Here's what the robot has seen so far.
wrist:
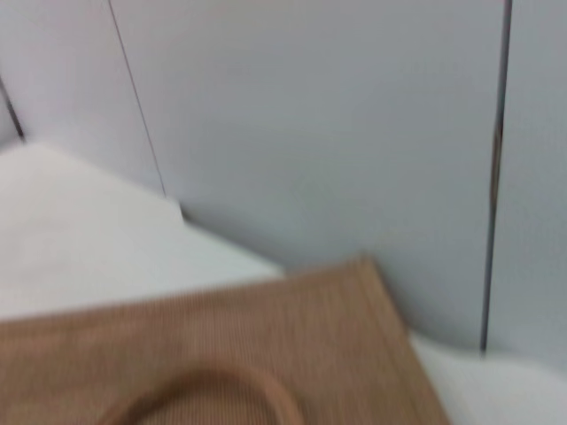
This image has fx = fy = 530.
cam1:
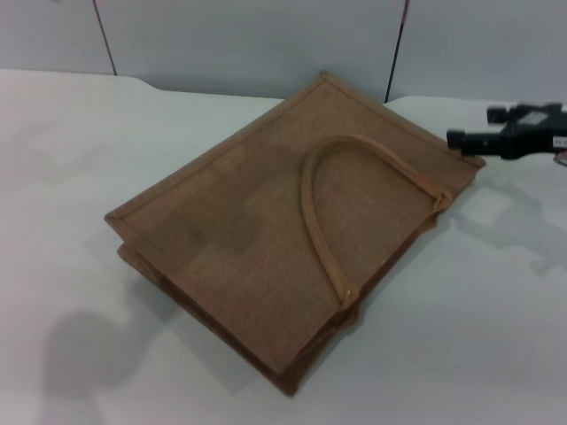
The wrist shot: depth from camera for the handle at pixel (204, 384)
about 381 mm
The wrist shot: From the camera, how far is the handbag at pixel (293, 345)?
about 408 mm
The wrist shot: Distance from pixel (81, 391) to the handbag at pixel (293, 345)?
about 159 mm
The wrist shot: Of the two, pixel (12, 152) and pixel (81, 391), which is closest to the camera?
pixel (81, 391)
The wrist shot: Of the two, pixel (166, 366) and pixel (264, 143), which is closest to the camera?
pixel (166, 366)
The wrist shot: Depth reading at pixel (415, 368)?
about 380 mm
